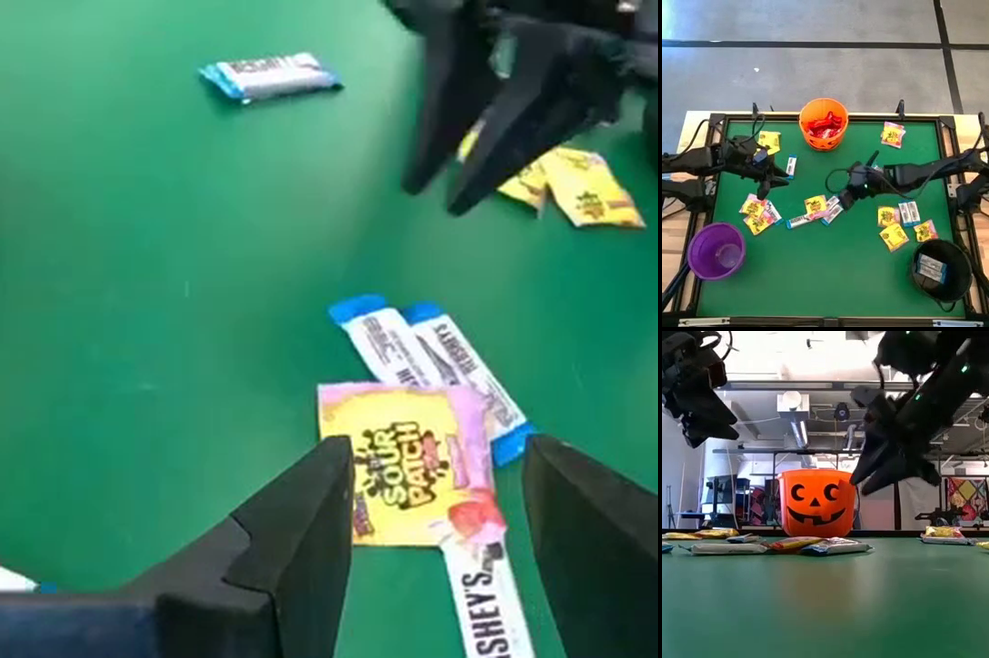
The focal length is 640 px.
Prompt: How far must the fingertips go to be at the yellow packet at (415, 488) (cm)?
Response: 17.6 cm

